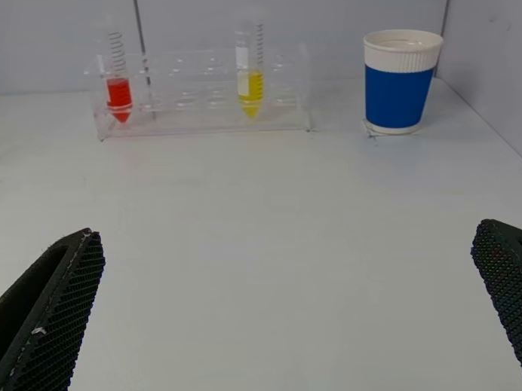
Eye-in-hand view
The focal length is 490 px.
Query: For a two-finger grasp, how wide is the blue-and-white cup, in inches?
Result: 2.5 inches
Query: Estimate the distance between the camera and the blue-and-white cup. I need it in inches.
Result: 18.2 inches
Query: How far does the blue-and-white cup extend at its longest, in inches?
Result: 4.3 inches
